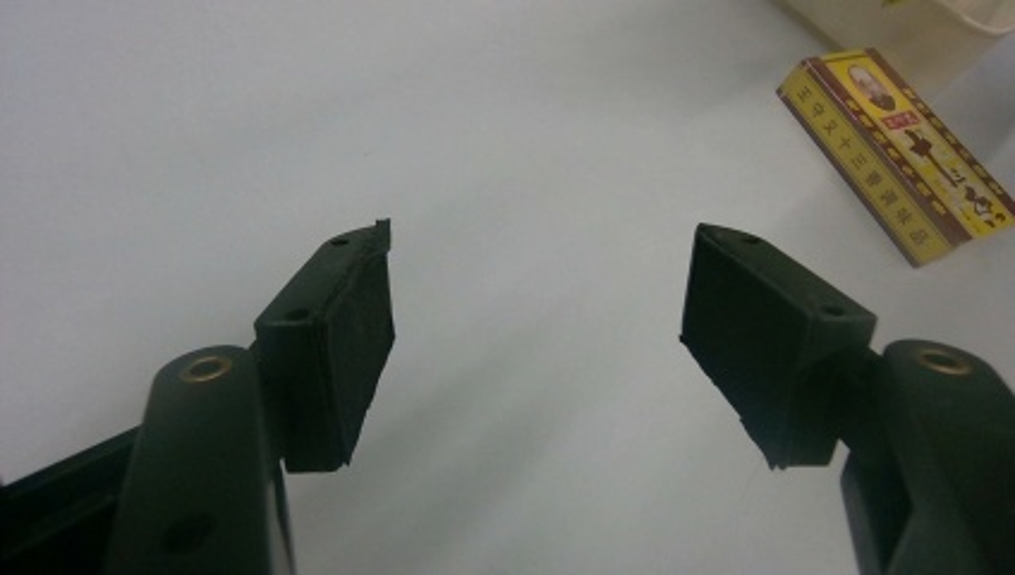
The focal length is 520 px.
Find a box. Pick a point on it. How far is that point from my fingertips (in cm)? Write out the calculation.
Where the fingertips would meet: at (530, 265), depth: about 10.8 cm
Box: at (939, 204), depth: about 24.1 cm
Ahead = object depth - fingertip depth = 24.1 - 10.8 = 13.3 cm
Right of the fingertips: about 19.7 cm
Down from the fingertips: about -3.4 cm
Total distance = sqrt(ahead^2 + right^2 + down^2) = sqrt(13.3^2 + 19.7^2 + (-3.4)^2) = 24.0 cm
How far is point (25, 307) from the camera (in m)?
0.151
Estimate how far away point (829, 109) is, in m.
0.267
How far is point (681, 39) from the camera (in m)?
0.295
